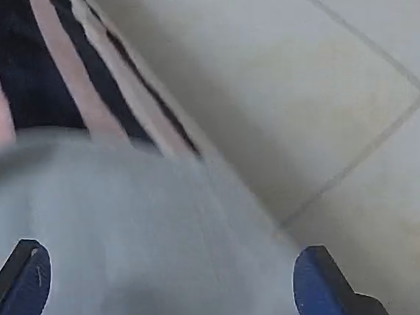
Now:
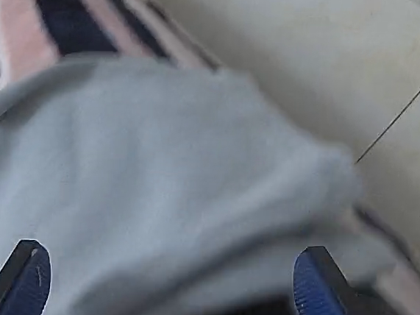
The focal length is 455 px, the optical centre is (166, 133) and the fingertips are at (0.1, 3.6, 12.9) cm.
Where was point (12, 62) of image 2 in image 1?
out of view
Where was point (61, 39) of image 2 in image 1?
[16, 96]
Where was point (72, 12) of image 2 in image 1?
[32, 58]
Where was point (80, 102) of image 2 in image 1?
[37, 190]
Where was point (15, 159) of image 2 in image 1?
out of view
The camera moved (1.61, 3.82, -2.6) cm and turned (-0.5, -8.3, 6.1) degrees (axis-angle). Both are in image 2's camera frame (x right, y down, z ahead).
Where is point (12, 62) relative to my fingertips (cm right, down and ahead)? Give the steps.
Match in image 1: out of view, so can't triangulate
Depth ≈ 25.6 cm
Right of the camera ≈ -9.1 cm
Down from the camera ≈ -4.2 cm
From the fingertips = (right, down, depth) - fingertips = (-9.1, -4.2, 25.6) - (0.1, 3.6, 12.9) = (-9.2, -7.8, 12.7) cm
Would the fingertips close on that exact spot? no
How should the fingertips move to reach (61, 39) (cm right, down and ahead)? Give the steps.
Match in image 1: (16, 96)
Lens distortion: small
With the camera's turn undone = (16, 96) rotated by (0.5, 8.3, -6.1) degrees = (83, 106)
Parallax in y = 106 - 39 = 67 px
Pixels from centre = 106 - 133 = -27 px
Depth = (focal length · move down - pixels from centre · move ahead) / parallax = (455 · 3.82 - (-27) · (-2.6)) / 67 = (1738.1 - 70.2) / 67 = 1667.9 / 67 = 24.9 cm
Right of the camera ≈ -6.0 cm
Down from the camera ≈ -5.4 cm
From the fingertips = (right, down, depth) - fingertips = (-6.0, -5.4, 24.9) - (0.1, 3.6, 12.9) = (-6.1, -9.0, 12.0) cm
Would the fingertips close on that exact spot? no
